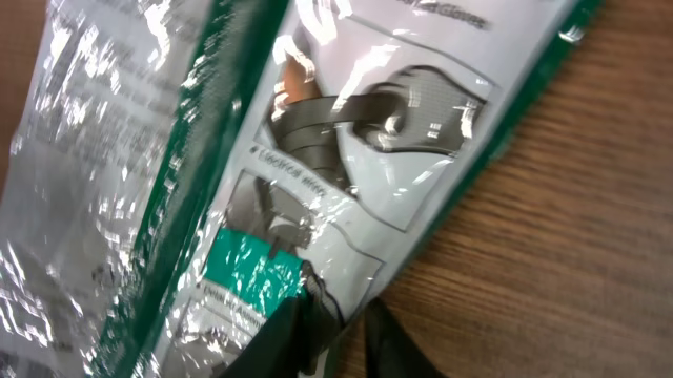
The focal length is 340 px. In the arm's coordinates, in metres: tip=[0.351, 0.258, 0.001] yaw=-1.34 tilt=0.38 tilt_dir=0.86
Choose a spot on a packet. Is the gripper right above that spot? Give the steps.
Packet: at (403, 80)
Spot straight below the gripper: (332, 313)
Error right in the picture ≈ 0.017 m
Error up in the picture ≈ 0.063 m
Picture right, in the arm's axes = (cos(yaw), sin(yaw)) = (cos(-1.34), sin(-1.34)) = (0.229, -0.973)
Picture up, in the arm's axes = (-sin(yaw), cos(yaw)) = (0.973, 0.229)
Move = error right × picture right + error up × picture up = 0.017 × (0.229, -0.973) + 0.063 × (0.973, 0.229) = (0.065, -0.002) m
Goal = tip + move = (0.351, 0.258) + (0.065, -0.002) = (0.416, 0.256) m
Distance to move = √(0.065² + (-0.002)²) = 0.065 m
Lined up (within 0.02 m)? 0.065 ≥ 0.02, so no
